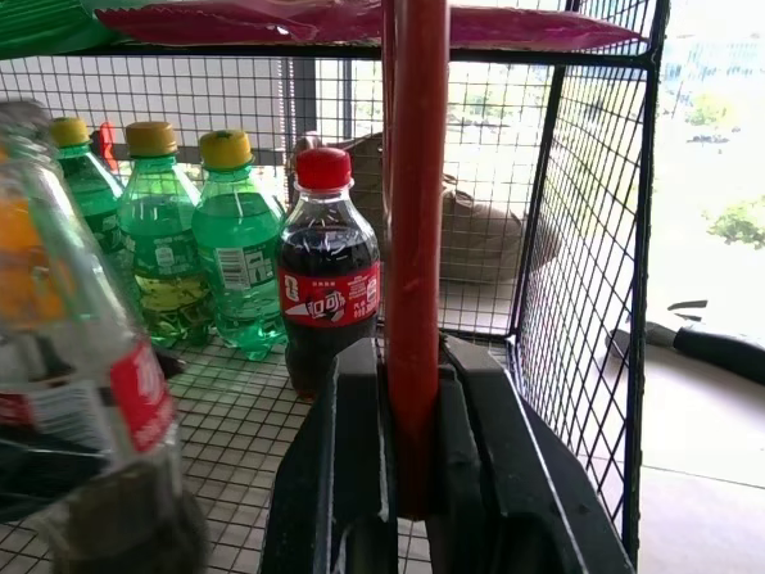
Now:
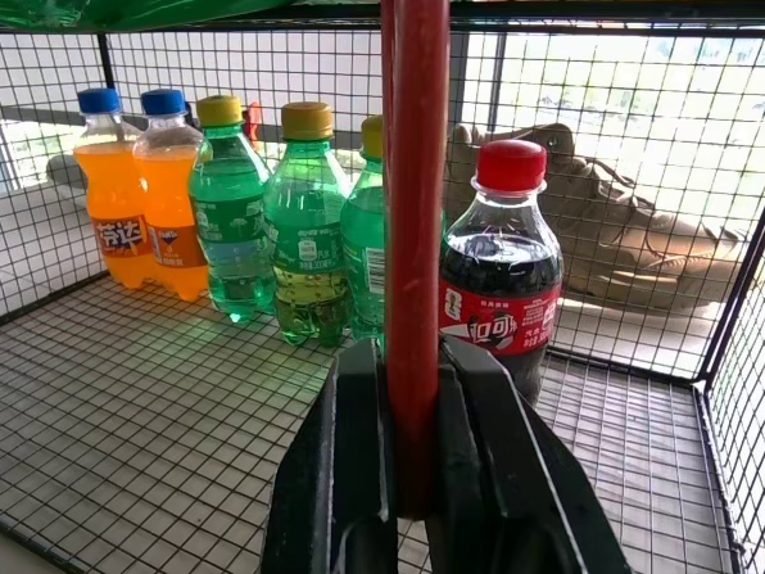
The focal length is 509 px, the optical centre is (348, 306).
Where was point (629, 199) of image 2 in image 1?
[450, 193]
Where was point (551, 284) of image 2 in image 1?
[369, 263]
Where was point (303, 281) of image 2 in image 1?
[166, 287]
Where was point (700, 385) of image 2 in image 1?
[511, 339]
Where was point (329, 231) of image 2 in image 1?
[183, 238]
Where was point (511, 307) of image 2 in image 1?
[337, 285]
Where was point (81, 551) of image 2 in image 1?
out of view
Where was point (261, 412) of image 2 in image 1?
hidden
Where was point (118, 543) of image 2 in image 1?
out of view
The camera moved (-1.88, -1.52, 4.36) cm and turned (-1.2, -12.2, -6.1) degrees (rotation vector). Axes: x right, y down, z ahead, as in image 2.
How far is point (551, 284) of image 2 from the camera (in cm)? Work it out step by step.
Match in image 1: (369, 263)
Lens distortion: small
With the camera's turn undone = (369, 263) rotated by (1.2, 12.2, 6.1) degrees = (485, 259)
Disparity in x = 485 - 551 = -66 px
Pixels from centre = 485 - 348 = 137 px
Depth = (focal length * move right - pixels from centre * move ahead) / disparity = (509 * (-1.88) - 137 * 4.36) / (-66) = (-956.92 - 597.32) / (-66) = -1554.24 / (-66) = 23.5 cm
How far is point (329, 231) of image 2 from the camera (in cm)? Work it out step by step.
Match in image 1: (183, 238)
Lens distortion: small
With the camera's turn undone = (183, 238) rotated by (1.2, 12.2, 6.1) degrees = (304, 219)
Disparity in x = 304 - 329 = -25 px
Pixels from centre = 304 - 348 = -44 px
Depth = (focal length * move right - pixels from centre * move ahead) / disparity = (509 * (-1.88) - (-44) * 4.36) / (-25) = (-956.92 - (-191.84)) / (-25) = -765.08 / (-25) = 30.6 cm
